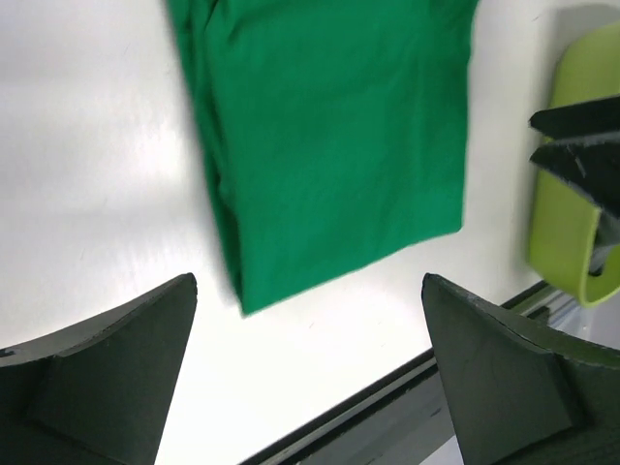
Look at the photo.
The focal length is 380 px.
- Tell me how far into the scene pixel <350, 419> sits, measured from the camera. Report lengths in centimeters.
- about 39.1 centimeters
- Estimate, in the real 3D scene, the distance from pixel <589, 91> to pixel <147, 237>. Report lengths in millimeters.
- about 462 millimeters
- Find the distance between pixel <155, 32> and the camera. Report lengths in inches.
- about 8.1 inches
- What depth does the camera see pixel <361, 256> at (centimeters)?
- about 30.4 centimeters
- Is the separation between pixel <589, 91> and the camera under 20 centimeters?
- no
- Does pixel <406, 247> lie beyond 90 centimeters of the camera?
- no
